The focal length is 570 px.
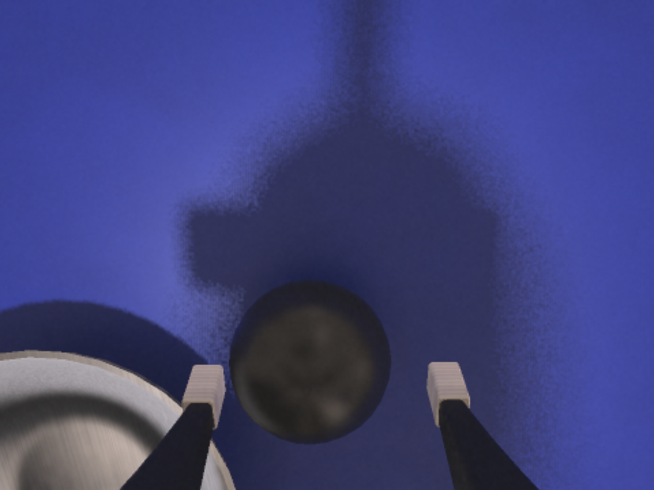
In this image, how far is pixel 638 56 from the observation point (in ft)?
0.810

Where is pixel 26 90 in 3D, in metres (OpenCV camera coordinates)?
(-0.134, -0.069, 0.254)

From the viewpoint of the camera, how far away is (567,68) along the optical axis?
24.8 cm

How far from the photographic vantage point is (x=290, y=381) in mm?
203

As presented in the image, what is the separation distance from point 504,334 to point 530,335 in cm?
1.2

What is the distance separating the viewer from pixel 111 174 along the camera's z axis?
25.9 cm

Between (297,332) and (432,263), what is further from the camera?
(432,263)

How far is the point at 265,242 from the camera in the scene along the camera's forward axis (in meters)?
0.263

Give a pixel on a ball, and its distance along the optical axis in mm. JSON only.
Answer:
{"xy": [309, 361], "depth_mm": 203}

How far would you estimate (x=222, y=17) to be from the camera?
247mm

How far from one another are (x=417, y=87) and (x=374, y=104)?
20 mm

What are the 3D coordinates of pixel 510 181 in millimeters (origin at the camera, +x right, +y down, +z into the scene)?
(83, -29, 256)

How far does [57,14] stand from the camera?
24.8cm

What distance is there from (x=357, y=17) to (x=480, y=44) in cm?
5.5

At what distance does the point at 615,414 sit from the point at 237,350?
0.610ft

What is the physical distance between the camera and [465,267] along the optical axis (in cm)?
26.3

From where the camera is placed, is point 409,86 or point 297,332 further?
point 409,86
